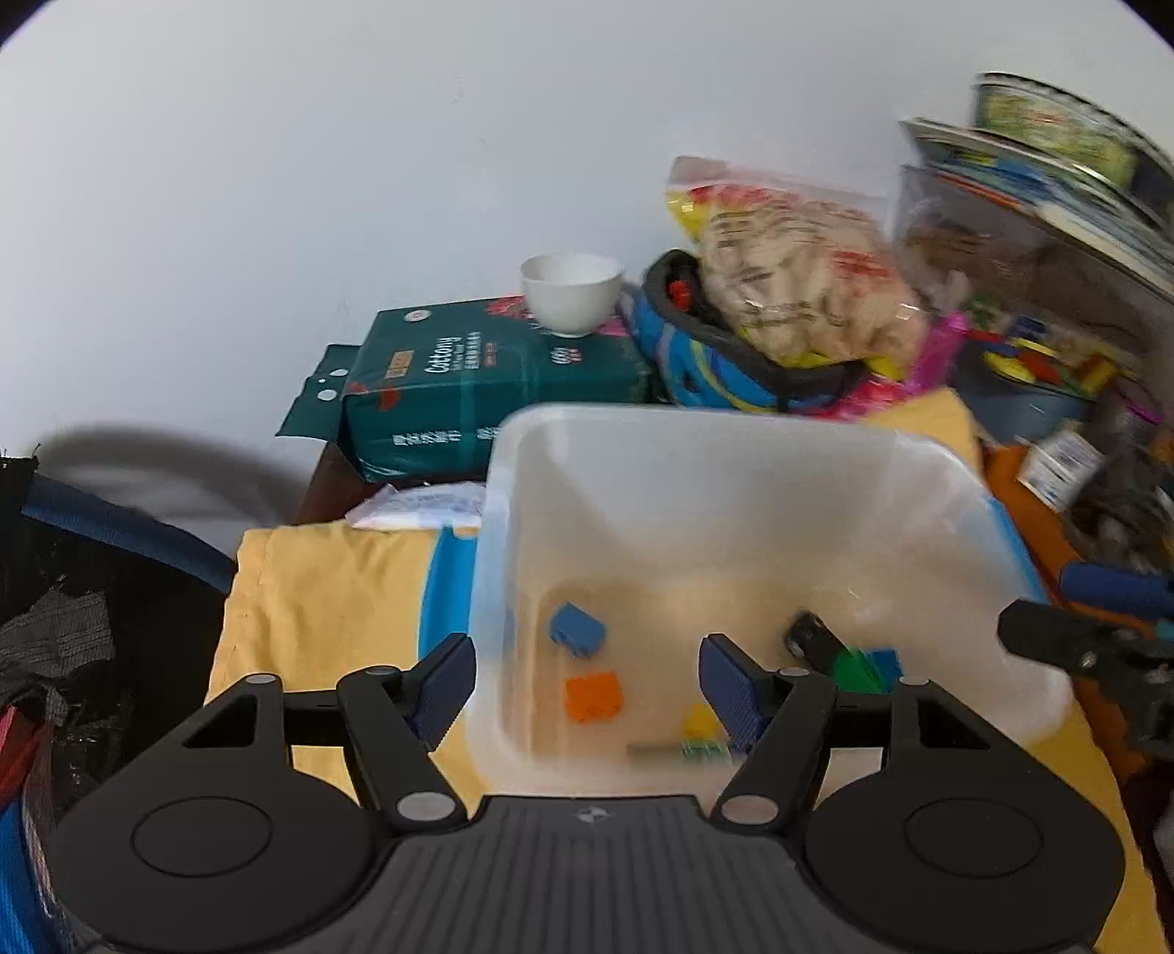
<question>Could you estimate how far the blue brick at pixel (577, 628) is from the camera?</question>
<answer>I'd estimate 33.7 centimeters.</answer>
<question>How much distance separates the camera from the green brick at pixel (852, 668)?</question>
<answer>Somewhere near 30.7 centimeters.</answer>
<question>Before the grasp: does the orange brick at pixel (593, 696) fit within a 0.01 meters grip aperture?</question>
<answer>nope</answer>
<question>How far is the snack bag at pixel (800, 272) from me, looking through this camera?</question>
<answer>The camera is 43.4 centimeters from the snack bag at pixel (800, 272).</answer>
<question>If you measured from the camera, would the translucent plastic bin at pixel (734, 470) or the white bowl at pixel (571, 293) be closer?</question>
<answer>The translucent plastic bin is closer to the camera.</answer>
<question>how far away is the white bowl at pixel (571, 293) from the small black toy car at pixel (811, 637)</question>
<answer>I get 33.7 centimeters.</answer>
